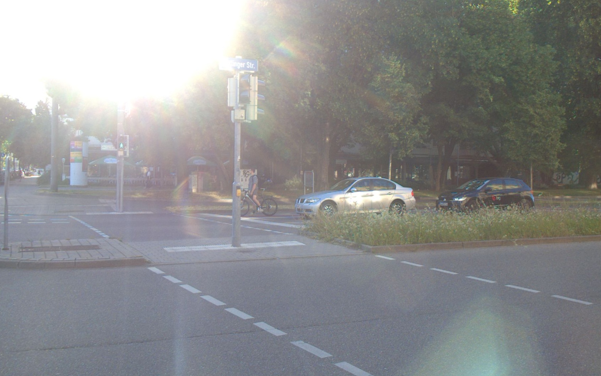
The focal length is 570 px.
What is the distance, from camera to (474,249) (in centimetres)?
1110

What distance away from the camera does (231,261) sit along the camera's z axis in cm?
942

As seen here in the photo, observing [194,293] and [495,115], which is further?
[495,115]

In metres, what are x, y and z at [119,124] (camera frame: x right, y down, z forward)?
(-7.77, -2.61, 24.61)

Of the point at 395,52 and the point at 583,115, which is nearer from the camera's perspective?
the point at 395,52

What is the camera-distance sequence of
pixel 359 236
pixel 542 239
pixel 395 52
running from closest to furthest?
pixel 359 236, pixel 542 239, pixel 395 52

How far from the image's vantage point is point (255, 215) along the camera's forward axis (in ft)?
72.5

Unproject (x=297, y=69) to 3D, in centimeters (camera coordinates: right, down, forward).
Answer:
(-15, -574, 2896)

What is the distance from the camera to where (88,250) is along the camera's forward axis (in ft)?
31.7

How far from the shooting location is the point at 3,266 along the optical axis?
331 inches

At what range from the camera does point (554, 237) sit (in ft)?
40.1

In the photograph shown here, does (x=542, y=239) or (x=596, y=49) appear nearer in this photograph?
(x=542, y=239)

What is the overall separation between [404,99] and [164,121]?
1242cm

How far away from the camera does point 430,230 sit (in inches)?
434

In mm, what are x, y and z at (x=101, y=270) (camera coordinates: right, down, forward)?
(-2939, 1154, 8515)

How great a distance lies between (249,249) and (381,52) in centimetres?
2285

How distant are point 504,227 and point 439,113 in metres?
22.6

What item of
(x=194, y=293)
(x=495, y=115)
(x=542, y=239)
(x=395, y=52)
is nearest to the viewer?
(x=194, y=293)

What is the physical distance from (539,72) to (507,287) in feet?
99.4

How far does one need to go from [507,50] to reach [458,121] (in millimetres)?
4907

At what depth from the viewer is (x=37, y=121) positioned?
209 feet

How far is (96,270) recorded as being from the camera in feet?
27.7

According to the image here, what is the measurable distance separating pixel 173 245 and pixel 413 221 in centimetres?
478
